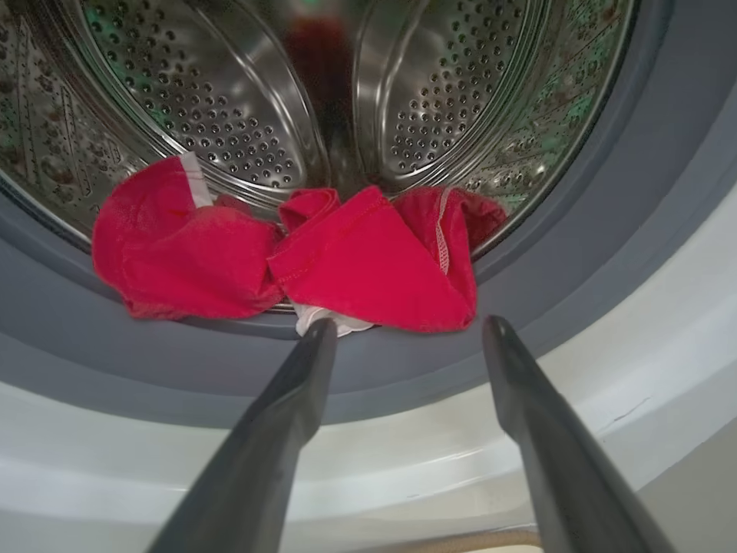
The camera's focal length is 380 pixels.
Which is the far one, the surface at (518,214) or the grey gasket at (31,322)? the surface at (518,214)
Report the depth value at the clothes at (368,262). 22.7 centimeters
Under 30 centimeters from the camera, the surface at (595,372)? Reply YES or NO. YES
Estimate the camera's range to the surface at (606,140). 15.2 centimeters
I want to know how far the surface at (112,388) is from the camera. 18.9 centimeters
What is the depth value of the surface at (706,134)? 10.9 centimeters
